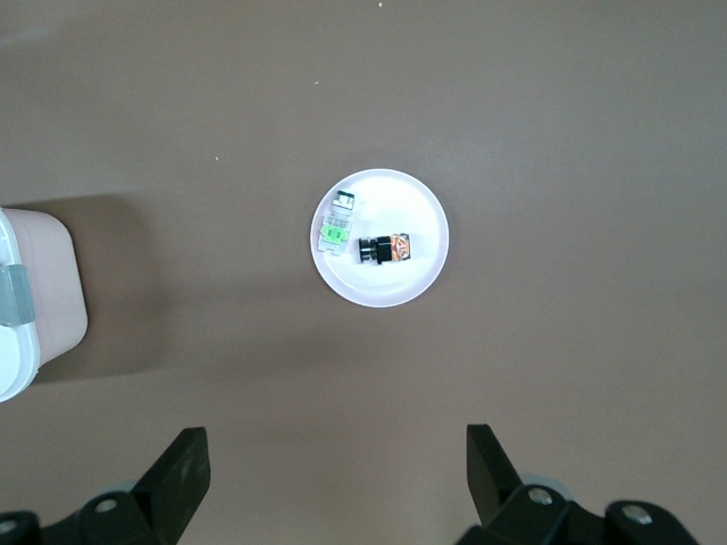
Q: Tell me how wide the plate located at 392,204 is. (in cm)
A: 18.4 cm wide.
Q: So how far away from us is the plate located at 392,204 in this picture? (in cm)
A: Around 59.3 cm.
